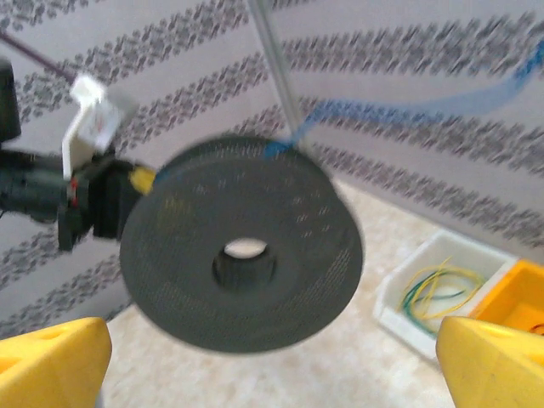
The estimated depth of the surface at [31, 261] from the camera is 71.9 centimeters.
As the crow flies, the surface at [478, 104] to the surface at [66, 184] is 51.7 centimeters.
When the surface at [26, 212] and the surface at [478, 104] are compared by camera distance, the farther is the surface at [478, 104].
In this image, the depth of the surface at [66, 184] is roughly 27.4 centimeters.
